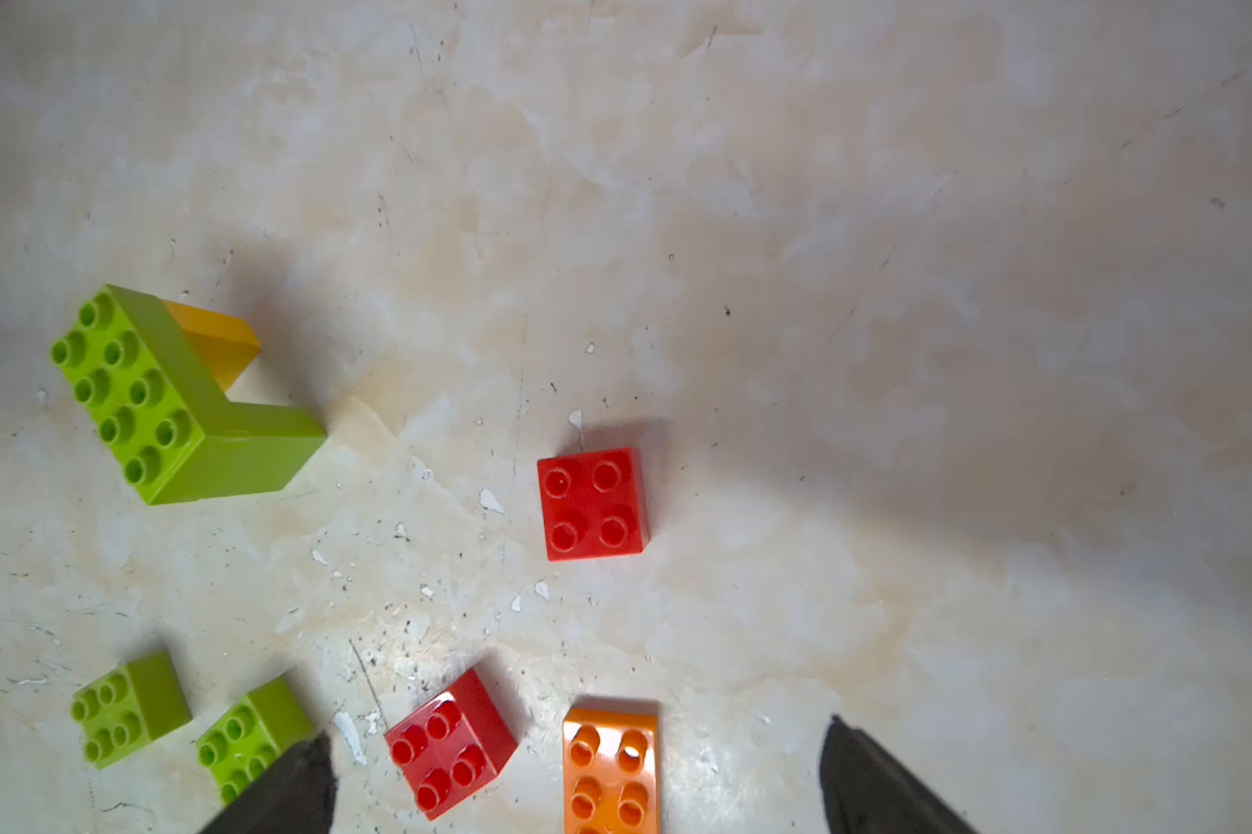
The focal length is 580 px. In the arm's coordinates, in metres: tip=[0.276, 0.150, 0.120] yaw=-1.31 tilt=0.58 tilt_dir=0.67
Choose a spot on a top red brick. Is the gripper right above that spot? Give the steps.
Top red brick: at (591, 491)
Spot straight below the gripper: (658, 618)
Offset right in the picture ≈ -0.019 m
Offset up in the picture ≈ 0.041 m
Picture right, in the arm's axes = (cos(yaw), sin(yaw)) = (cos(-1.31), sin(-1.31)) = (0.258, -0.966)
Picture up, in the arm's axes = (-sin(yaw), cos(yaw)) = (0.966, 0.258)
Move = offset right * picture right + offset up * picture up = -0.019 * (0.258, -0.966) + 0.041 * (0.966, 0.258) = (0.035, 0.029) m
New position = tip + move = (0.276, 0.150) + (0.035, 0.029) = (0.311, 0.179) m
Distance to move = sqrt(0.035^2 + 0.029^2) = 0.045 m
Lined up (within 0.02 m)? 0.045 >= 0.02, so no
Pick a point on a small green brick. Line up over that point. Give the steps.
Small green brick: at (133, 707)
Spot straight below the gripper: (658, 618)
Offset right in the picture ≈ -0.209 m
Offset up in the picture ≈ -0.042 m
Picture right, in the arm's axes = (cos(yaw), sin(yaw)) = (cos(-1.31), sin(-1.31)) = (0.258, -0.966)
Picture up, in the arm's axes = (-sin(yaw), cos(yaw)) = (0.966, 0.258)
Move = offset right * picture right + offset up * picture up = -0.209 * (0.258, -0.966) + (-0.042) * (0.966, 0.258) = (-0.094, 0.191) m
New position = tip + move = (0.276, 0.150) + (-0.094, 0.191) = (0.182, 0.341) m
Distance to move = sqrt((-0.094)^2 + 0.191^2) = 0.213 m
Lined up before moving (within 0.02 m)? 0.213 >= 0.02, so no
